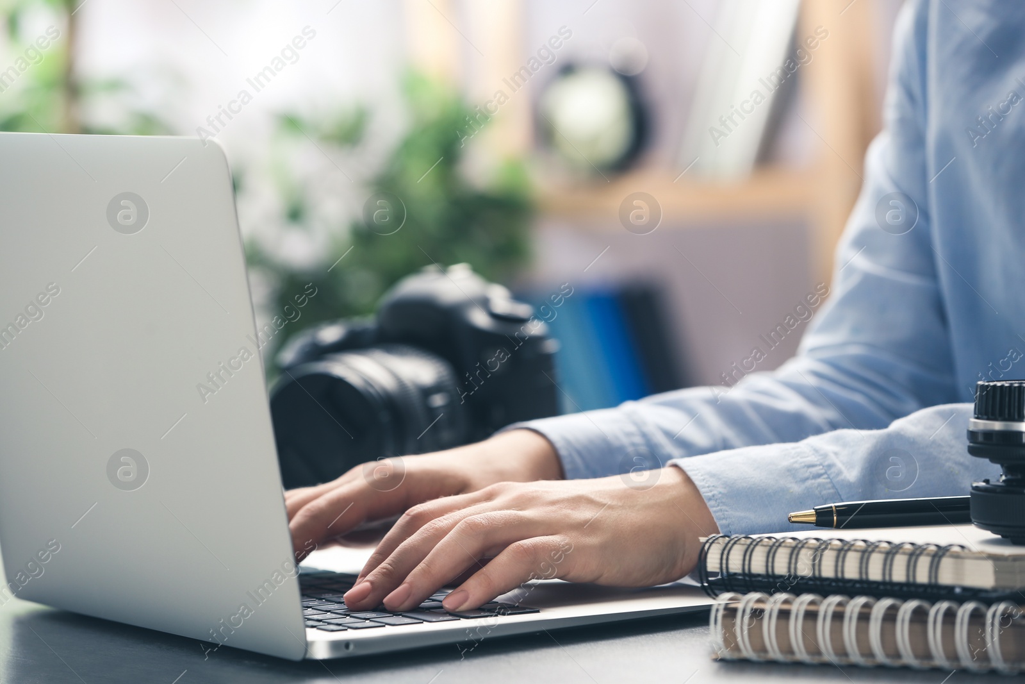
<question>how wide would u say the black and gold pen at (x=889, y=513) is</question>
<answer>Best guess: 0.5 inches.</answer>
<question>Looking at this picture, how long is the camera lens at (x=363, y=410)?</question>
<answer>It's about 4.9 inches long.</answer>
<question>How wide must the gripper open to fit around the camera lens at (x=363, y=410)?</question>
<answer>It measures about 2.9 inches.</answer>
